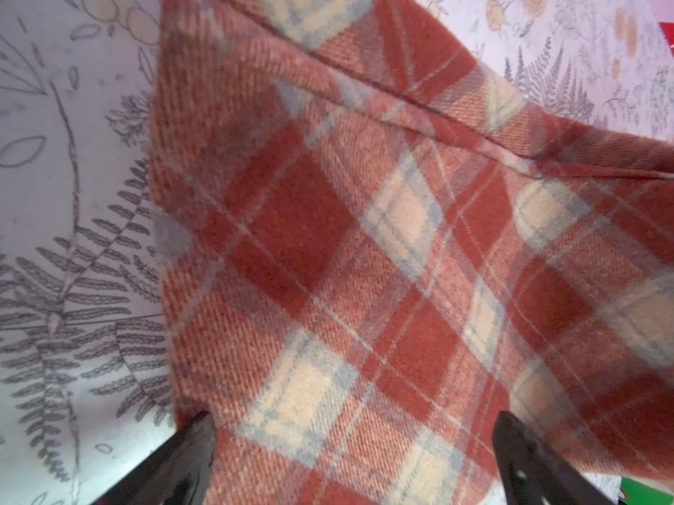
* **wrist-cam vertical offset from the gripper's centerline to the plaid cloth at pixel column 436, row 256:** up 0.021 metres
* **gripper lateral delta to the plaid cloth at pixel column 436, row 256:** right 0.047 metres
* **the plaid cloth at pixel column 436, row 256 depth (from camera):** 0.158 metres
